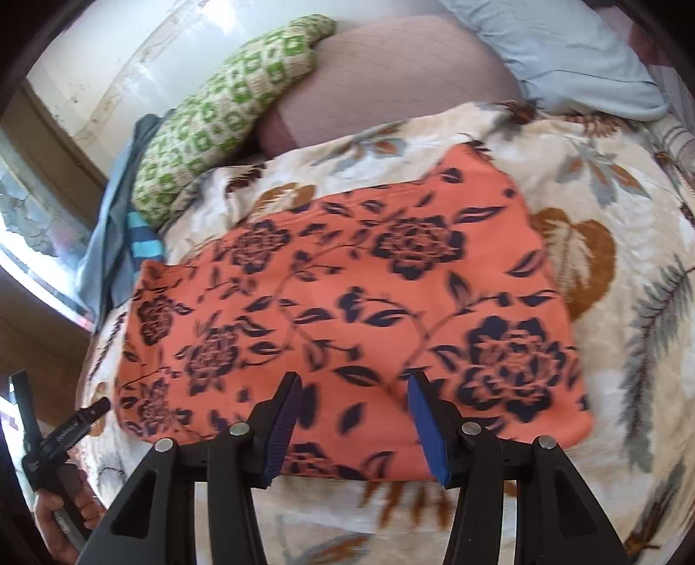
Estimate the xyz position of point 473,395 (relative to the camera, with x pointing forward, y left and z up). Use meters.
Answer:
(0.143, -0.073, -0.054)

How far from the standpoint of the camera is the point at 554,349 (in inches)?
5.04

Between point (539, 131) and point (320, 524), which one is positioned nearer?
point (320, 524)

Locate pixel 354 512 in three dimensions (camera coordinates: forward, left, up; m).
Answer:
(0.137, -0.001, -0.136)

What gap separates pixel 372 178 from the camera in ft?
1.020

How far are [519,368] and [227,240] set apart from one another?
33.4 centimetres

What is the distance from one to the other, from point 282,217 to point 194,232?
259 millimetres

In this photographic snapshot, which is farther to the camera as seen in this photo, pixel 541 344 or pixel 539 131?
pixel 539 131

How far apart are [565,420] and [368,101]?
1.702 feet

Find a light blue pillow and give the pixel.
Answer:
(565, 52)

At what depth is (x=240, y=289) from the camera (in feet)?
0.836

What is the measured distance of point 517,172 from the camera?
23.4 cm

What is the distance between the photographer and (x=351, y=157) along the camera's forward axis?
0.359m

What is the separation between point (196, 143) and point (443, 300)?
0.511 metres

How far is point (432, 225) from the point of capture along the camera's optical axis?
0.213 metres

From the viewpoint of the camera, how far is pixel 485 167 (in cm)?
19.4

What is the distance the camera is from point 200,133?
362 millimetres

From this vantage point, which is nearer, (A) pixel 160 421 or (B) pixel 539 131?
(A) pixel 160 421
